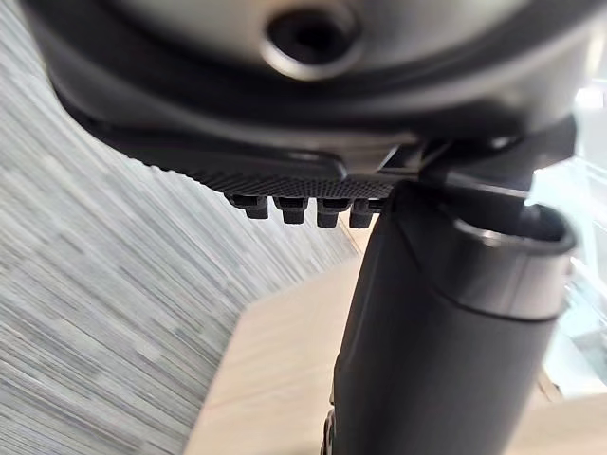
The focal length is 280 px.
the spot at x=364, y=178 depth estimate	6.2 centimetres
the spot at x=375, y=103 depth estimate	4.4 centimetres
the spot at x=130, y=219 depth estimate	88.2 centimetres
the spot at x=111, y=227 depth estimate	82.2 centimetres
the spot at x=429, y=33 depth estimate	3.7 centimetres
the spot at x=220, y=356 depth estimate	98.1 centimetres
